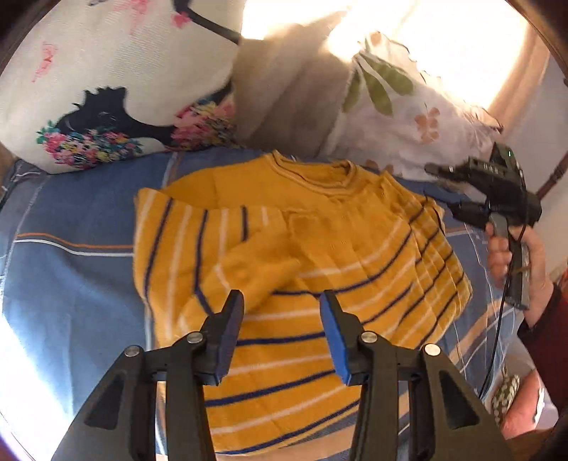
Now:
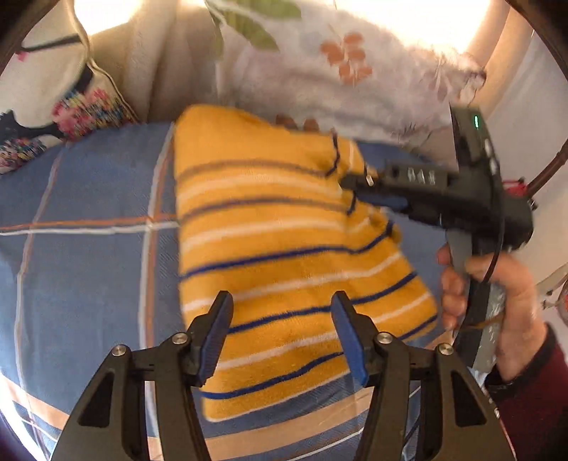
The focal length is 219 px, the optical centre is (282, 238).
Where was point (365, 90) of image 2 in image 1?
[431, 147]
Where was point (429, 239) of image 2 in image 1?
[465, 257]
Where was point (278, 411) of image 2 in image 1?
hidden
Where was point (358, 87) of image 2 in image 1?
[427, 145]
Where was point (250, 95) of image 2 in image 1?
[352, 142]
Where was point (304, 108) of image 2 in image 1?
[389, 156]
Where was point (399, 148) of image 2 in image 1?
[435, 182]
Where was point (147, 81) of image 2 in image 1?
[258, 108]
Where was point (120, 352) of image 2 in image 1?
on the gripper
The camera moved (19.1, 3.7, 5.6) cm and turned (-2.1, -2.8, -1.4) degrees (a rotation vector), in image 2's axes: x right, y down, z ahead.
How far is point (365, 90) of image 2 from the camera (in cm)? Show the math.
In image 1: (431, 147)
Lens distortion: too large to triangulate
Depth by eye ≈ 25.3 cm
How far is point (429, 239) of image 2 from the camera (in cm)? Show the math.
In image 1: (465, 257)
Lens distortion: too large to triangulate
Depth by eye ≈ 26.9 cm
